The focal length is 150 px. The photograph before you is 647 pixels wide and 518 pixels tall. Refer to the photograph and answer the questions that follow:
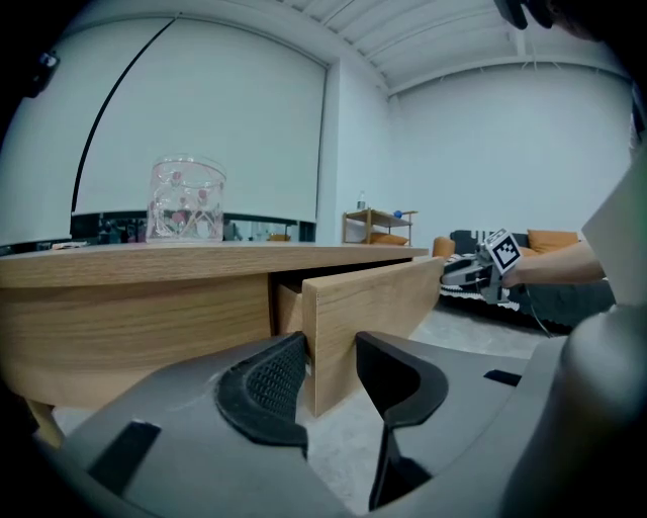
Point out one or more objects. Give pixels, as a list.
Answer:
- clear glass container (186, 199)
- drawer (363, 310)

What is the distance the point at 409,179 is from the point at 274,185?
5.069 ft

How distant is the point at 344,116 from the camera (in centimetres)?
106.3

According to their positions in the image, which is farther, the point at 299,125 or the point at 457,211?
the point at 457,211

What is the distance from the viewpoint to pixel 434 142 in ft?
4.240

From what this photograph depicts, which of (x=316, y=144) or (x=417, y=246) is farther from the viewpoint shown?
(x=417, y=246)

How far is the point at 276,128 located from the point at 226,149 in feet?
1.391

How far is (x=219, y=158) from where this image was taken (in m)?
0.737

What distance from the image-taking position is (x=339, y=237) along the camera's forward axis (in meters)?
1.168

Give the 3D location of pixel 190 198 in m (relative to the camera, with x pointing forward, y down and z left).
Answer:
(0.107, -0.055, 0.124)

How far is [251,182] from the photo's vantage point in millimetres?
898

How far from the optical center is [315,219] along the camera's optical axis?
4.185 feet

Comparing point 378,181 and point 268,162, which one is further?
point 378,181

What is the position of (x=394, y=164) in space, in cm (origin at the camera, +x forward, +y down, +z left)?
(164.4, -118.2, -85.3)

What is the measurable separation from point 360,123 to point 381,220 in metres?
1.020

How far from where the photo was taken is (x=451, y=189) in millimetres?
1262

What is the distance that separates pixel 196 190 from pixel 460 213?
1.897 metres

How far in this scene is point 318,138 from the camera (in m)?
1.180
